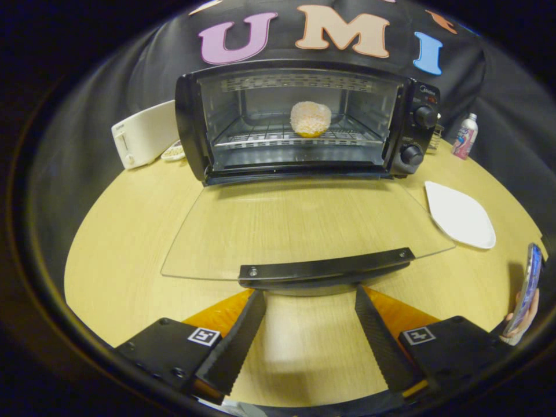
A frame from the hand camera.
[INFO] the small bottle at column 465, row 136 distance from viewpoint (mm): 338
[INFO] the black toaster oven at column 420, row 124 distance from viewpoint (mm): 178
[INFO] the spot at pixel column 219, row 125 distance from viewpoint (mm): 258
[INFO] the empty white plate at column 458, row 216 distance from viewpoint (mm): 195
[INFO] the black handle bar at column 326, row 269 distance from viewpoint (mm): 128
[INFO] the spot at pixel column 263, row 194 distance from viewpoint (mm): 261
